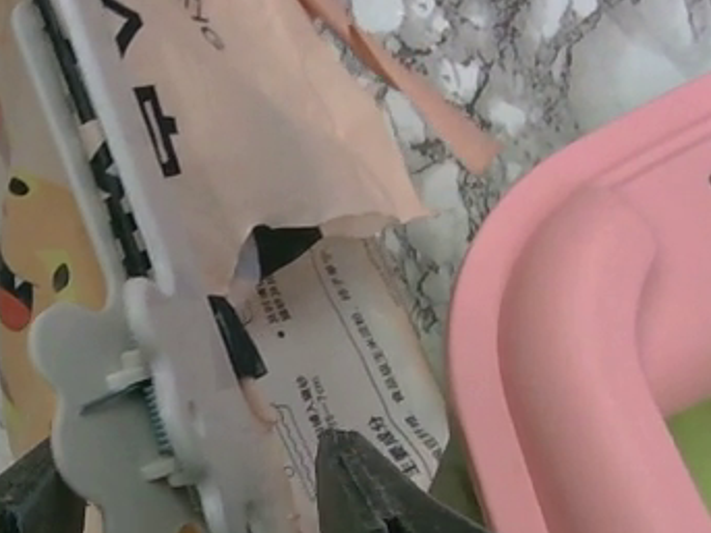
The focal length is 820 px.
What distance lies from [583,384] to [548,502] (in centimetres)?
3.0

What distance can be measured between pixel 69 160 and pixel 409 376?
10.7 centimetres

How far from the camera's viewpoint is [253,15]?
19.7 centimetres

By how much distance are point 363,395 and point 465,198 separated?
136 millimetres

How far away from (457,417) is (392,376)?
0.021m

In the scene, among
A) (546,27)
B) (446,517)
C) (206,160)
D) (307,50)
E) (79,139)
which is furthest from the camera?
(546,27)

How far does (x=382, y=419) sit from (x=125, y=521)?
0.088m

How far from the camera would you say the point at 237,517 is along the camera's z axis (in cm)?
13.3

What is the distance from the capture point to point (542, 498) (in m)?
0.200

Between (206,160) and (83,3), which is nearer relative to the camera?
(83,3)

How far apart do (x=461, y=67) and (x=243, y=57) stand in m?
0.167

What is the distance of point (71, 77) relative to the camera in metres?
0.136

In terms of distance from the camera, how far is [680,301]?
211 mm

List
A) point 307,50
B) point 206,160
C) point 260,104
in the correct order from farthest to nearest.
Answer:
point 307,50 → point 260,104 → point 206,160

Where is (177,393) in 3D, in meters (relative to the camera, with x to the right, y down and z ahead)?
(-0.028, 0.020, 0.126)

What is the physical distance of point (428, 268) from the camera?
309mm

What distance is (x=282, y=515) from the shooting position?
143 mm

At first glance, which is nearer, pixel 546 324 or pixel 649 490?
pixel 649 490

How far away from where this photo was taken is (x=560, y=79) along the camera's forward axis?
338 millimetres

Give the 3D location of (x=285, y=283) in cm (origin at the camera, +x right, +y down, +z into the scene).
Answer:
(-1.8, 0.4, 20.1)

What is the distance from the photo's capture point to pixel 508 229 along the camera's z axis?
0.225 meters

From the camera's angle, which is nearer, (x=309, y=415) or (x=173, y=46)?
(x=173, y=46)

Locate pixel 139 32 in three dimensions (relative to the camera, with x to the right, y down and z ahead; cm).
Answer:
(-4.2, -4.5, 15.8)
